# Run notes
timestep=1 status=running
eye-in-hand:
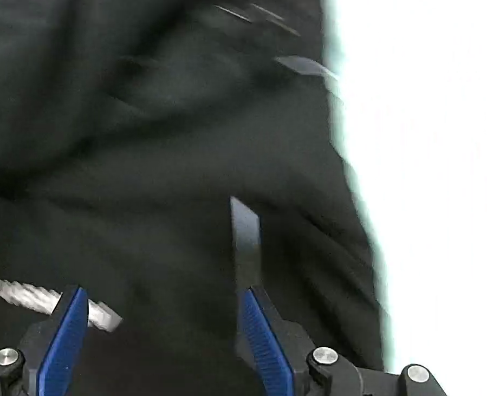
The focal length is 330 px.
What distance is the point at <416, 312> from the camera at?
0.180 meters
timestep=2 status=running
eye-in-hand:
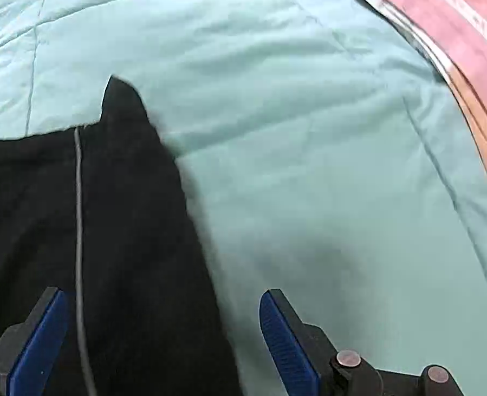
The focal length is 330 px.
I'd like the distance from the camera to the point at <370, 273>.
0.241 meters
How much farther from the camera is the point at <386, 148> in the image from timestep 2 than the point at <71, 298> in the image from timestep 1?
0.197 meters
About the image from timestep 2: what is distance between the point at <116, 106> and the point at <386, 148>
0.255 meters
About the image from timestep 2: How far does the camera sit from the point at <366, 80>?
0.322 meters
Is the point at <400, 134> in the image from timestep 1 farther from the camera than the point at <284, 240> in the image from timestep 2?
no
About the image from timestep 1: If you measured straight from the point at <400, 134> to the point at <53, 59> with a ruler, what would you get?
0.244 meters
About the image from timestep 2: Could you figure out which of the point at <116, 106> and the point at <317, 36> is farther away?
the point at <317, 36>
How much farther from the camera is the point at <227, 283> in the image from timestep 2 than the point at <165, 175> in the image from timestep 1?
0.055 meters
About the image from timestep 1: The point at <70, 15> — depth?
0.183 meters
